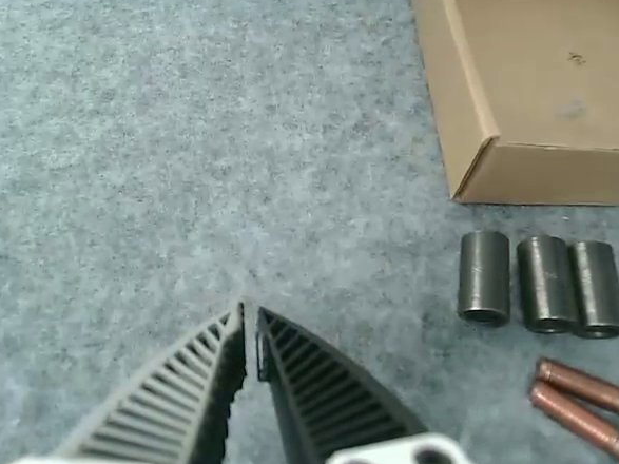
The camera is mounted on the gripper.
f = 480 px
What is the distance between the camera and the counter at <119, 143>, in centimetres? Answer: 22.8 cm
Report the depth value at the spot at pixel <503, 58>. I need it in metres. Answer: 0.271 m
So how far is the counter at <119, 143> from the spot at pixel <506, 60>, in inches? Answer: 8.3 in
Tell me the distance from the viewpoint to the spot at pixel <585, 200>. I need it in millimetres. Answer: 210 mm
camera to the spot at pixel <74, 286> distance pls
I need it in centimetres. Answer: 19.1 cm
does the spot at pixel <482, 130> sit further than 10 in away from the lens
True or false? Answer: false
